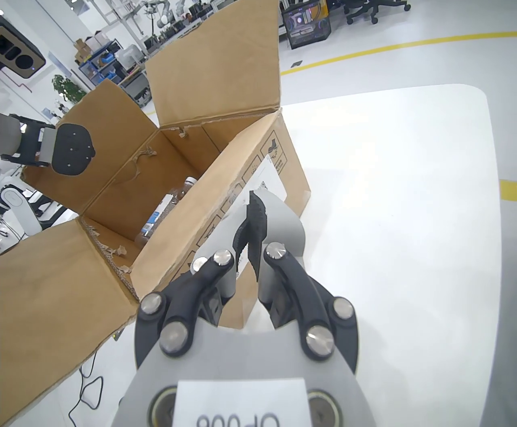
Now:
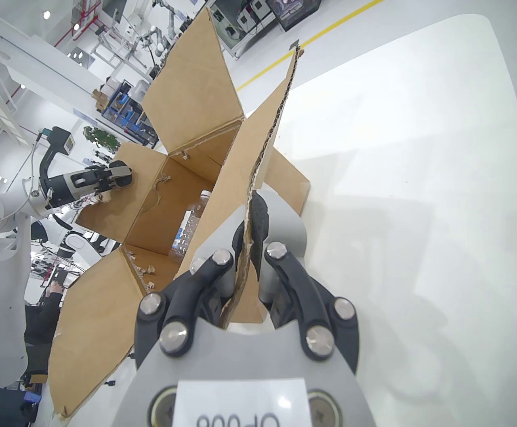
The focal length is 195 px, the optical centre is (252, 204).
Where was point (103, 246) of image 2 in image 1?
[42, 209]
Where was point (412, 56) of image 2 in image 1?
[416, 108]
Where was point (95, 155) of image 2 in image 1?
[58, 108]
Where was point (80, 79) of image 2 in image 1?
[66, 23]
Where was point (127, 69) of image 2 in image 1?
[121, 29]
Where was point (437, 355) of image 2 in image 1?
[403, 379]
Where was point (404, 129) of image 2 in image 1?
[399, 170]
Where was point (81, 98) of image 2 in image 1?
[61, 43]
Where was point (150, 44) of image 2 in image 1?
[154, 12]
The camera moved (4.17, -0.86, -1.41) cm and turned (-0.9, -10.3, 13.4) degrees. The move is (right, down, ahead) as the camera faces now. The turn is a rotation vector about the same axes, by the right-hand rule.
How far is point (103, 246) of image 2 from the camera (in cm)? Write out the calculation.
Same point in image 1: (42, 209)
Lens distortion: too large to triangulate
Depth ≈ 374.6 cm
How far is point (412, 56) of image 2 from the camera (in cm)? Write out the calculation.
Same point in image 1: (416, 108)
Lens distortion: too large to triangulate
Depth ≈ 28.2 cm
